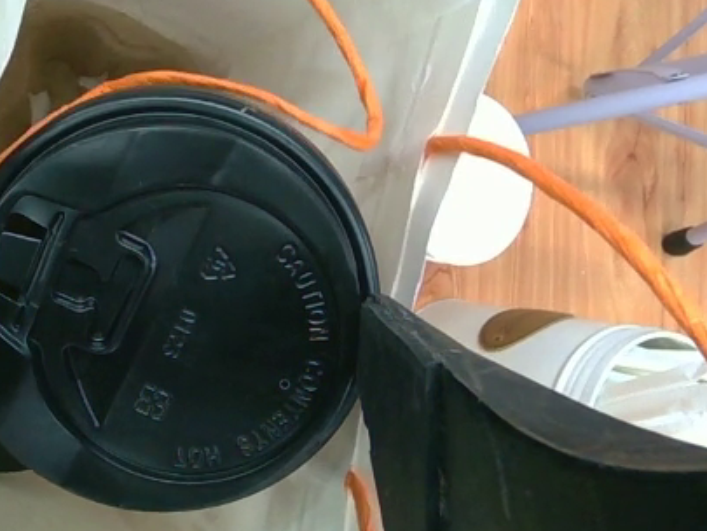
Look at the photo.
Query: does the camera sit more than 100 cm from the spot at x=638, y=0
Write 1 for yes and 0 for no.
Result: 0
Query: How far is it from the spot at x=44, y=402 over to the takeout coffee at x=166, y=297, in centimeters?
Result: 3.0 cm or so.
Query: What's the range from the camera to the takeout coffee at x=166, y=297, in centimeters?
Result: It's 13.9 cm away.
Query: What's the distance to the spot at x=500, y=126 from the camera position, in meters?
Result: The depth is 0.403 m.
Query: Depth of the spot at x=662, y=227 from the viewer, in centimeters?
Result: I'd say 64.7 cm.
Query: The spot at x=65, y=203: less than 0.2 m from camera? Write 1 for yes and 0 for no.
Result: 1
